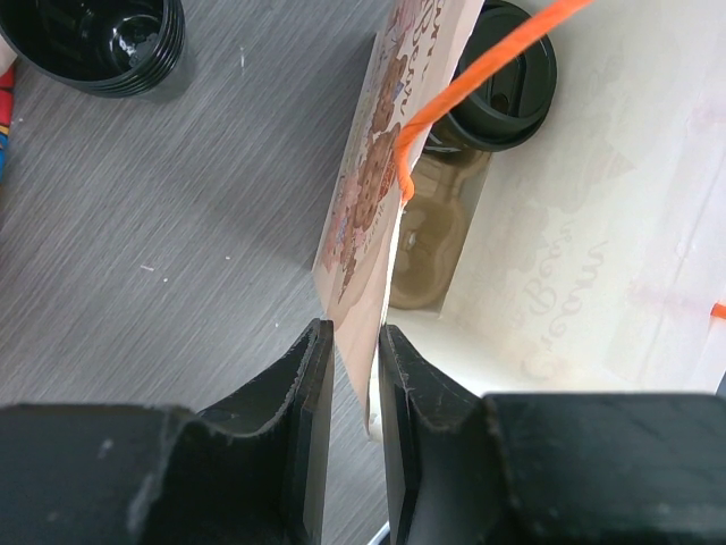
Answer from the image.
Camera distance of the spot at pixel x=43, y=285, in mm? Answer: It's 367 millimeters away.
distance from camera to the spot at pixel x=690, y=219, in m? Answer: 0.176 meters from the camera.
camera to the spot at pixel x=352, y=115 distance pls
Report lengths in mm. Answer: Close to 376 millimeters.
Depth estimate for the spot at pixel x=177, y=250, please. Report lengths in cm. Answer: I'd say 37.7 centimeters.
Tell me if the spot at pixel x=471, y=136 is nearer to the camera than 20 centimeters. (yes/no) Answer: No.
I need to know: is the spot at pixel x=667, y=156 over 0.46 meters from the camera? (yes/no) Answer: No.
